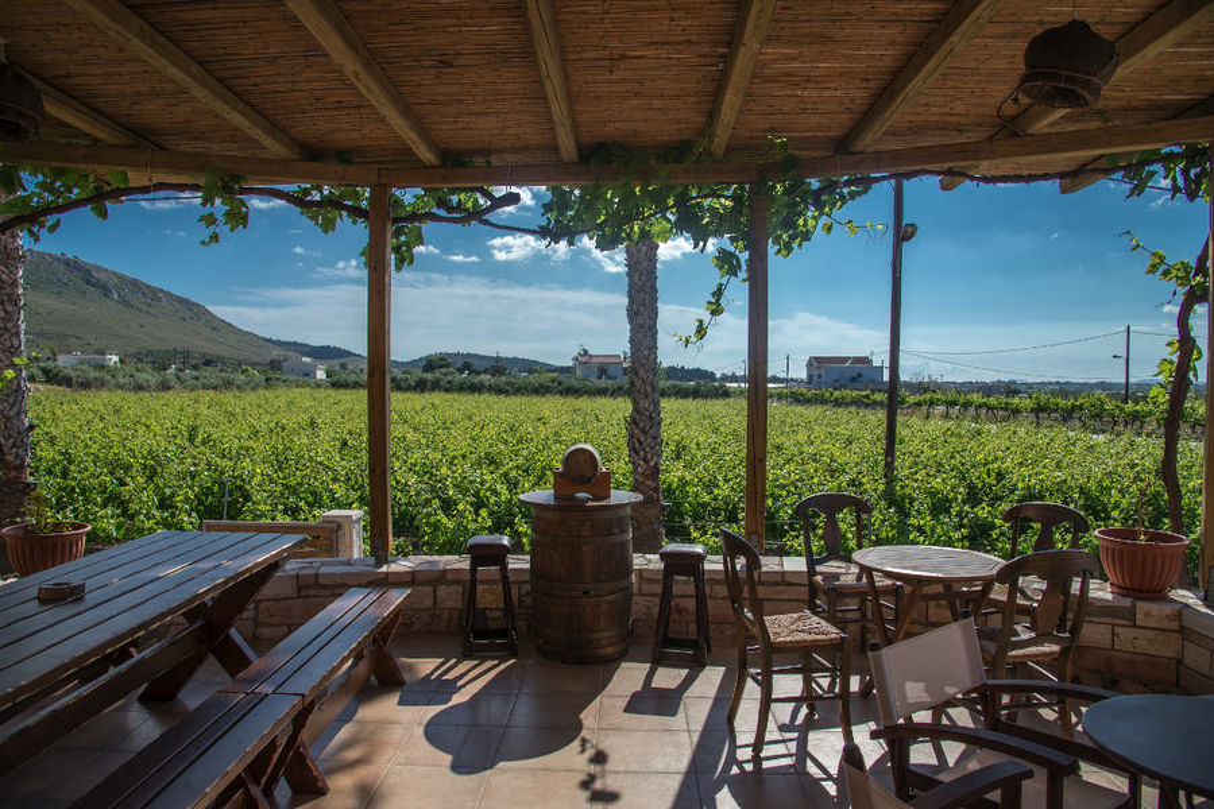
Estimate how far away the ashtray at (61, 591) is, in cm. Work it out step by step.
Endpoints: (37, 594), (85, 588)
True size ~ 17.0 cm
Size in pixels = sqrt((85 - 37)**2 + (594 - 588)**2) = 48 px
Focal length ~ 710 px
Depth = focal length * true size / size in pixels = 710 * 17.0 / 48 = 251.5 cm
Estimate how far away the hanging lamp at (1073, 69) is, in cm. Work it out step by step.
Endpoints: (1023, 64), (1118, 64)
True size ~ 30.4 cm
Size in pixels = 1118 - 1023 = 95 px
Depth = focal length * true size / size in pixels = 710 * 30.4 / 95 = 227.2 cm
